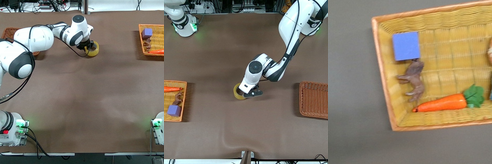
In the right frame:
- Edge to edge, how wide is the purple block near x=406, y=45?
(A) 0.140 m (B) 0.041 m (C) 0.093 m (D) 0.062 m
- (D)
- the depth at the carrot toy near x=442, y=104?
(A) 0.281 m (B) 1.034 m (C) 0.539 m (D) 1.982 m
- (C)
